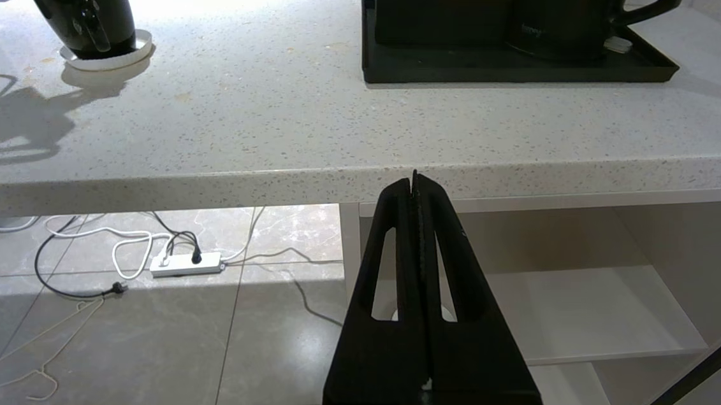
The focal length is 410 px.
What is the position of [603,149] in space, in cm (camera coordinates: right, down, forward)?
(21.5, -4.7, 35.4)

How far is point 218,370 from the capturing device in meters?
1.112

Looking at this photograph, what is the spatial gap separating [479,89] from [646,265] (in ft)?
1.786

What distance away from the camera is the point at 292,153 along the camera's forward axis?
1.174 feet

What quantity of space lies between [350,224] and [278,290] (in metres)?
0.966

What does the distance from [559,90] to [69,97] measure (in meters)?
0.524

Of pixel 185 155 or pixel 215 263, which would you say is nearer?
pixel 185 155

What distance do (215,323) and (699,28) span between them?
1.262 metres

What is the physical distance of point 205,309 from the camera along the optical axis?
1239 millimetres

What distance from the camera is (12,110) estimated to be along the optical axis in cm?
42.7

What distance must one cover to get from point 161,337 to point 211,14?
93.3 centimetres

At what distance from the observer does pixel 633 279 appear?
70.5 cm

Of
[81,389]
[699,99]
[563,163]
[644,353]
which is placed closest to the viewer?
[563,163]

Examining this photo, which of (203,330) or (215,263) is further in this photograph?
(215,263)

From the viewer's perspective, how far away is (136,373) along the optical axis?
1.112 metres

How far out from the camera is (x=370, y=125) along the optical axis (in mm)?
388

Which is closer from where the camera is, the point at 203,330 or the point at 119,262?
the point at 203,330

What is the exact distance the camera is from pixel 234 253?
4.546 feet

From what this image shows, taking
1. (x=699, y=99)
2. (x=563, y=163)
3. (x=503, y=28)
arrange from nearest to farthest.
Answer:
(x=563, y=163), (x=699, y=99), (x=503, y=28)

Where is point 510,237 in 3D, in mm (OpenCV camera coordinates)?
(289, 66, 782)

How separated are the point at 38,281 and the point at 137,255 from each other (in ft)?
0.952

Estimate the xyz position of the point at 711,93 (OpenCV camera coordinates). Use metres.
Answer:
(0.379, -0.118, 0.425)

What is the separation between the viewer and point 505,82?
0.446 metres
